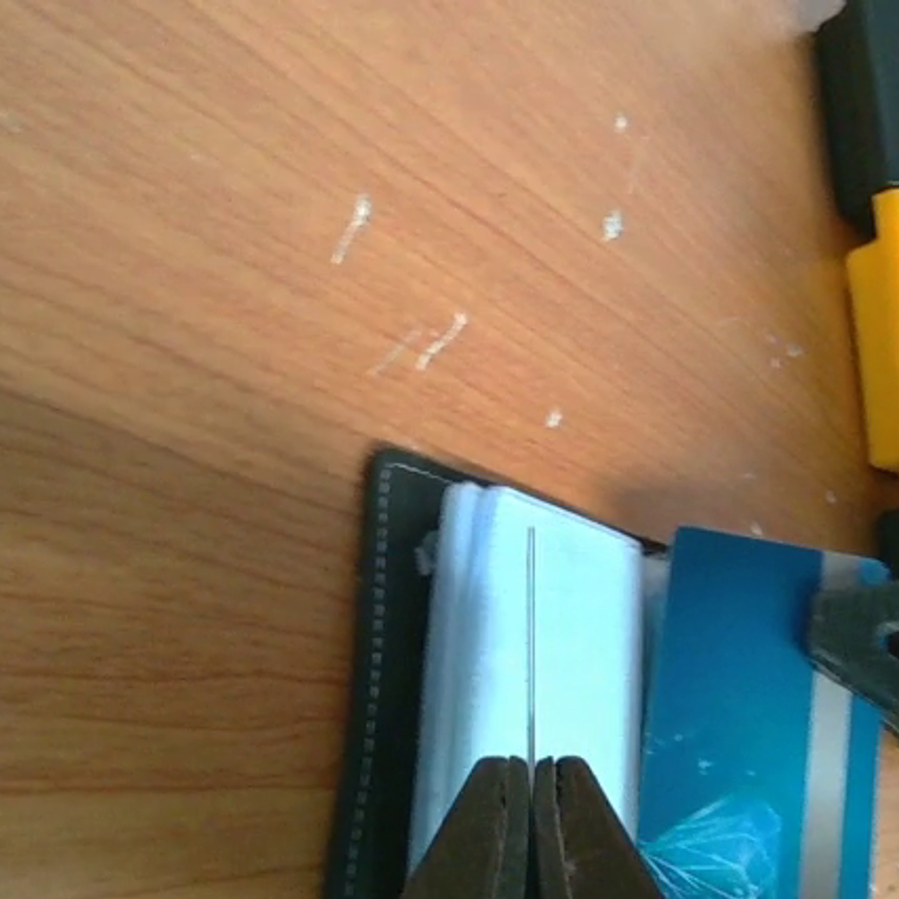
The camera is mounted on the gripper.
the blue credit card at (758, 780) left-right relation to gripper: Right.
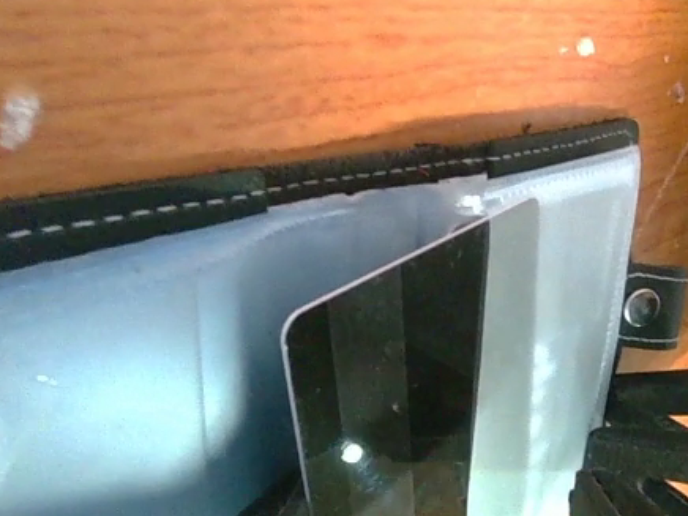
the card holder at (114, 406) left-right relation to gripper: Left.
